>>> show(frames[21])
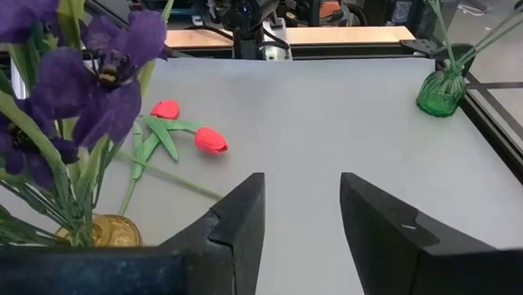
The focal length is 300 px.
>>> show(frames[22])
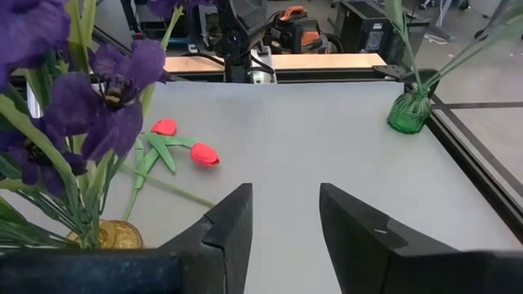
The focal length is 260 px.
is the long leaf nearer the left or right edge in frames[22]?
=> left
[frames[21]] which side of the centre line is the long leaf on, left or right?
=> left
